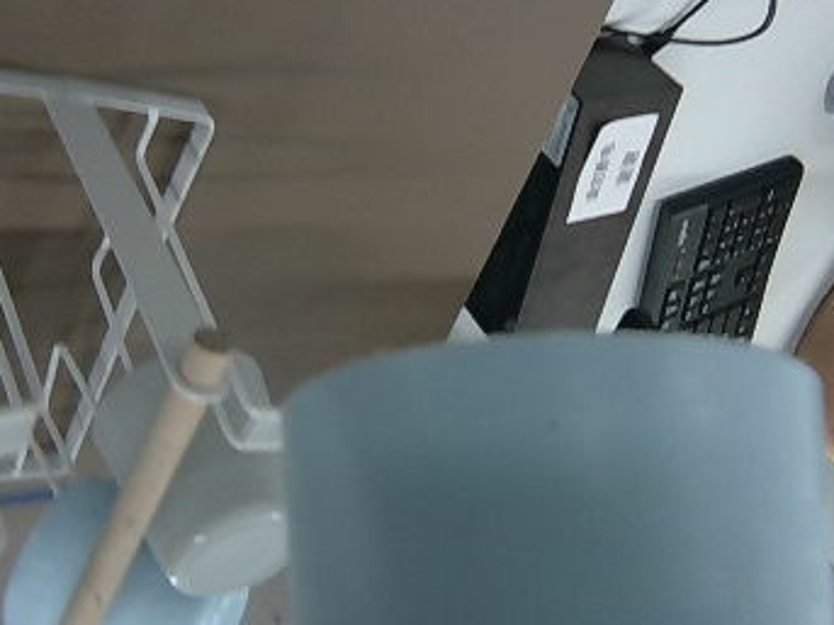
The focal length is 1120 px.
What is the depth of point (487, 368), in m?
0.117
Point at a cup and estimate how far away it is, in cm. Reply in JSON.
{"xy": [560, 577], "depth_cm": 11.2}
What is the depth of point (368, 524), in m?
0.120
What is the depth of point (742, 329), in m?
1.069
